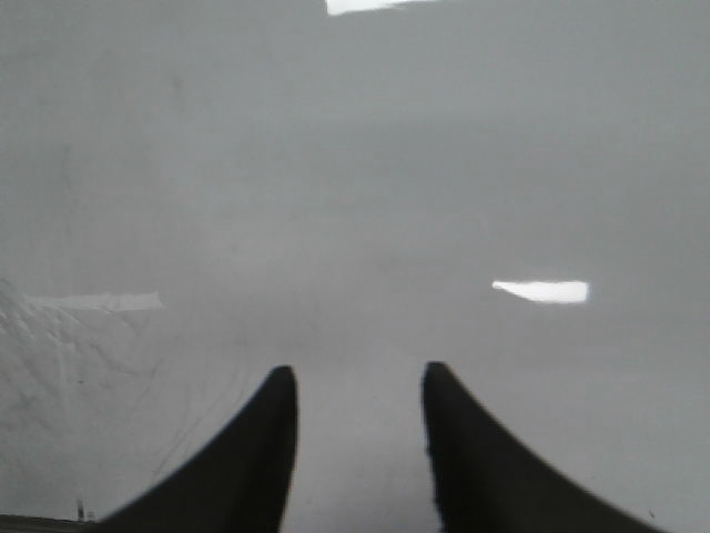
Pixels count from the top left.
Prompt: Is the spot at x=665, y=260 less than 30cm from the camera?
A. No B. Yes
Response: B

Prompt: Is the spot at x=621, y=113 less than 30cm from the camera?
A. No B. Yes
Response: B

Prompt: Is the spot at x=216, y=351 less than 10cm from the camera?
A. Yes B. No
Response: B

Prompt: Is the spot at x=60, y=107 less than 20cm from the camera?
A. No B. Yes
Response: A

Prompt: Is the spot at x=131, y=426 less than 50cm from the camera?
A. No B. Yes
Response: B

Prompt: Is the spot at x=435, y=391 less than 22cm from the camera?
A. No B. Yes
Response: B

